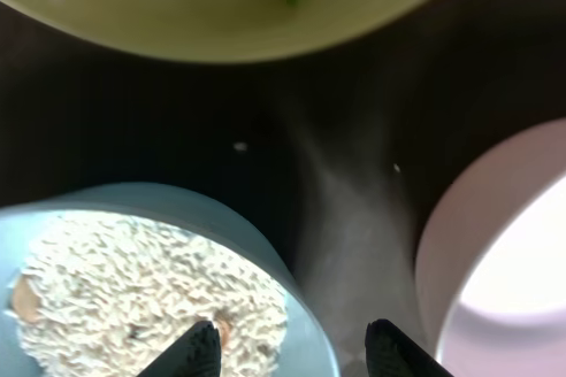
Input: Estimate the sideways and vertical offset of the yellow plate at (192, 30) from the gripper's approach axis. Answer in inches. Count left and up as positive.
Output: [1, 3]
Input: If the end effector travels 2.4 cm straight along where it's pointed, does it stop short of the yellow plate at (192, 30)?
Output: yes
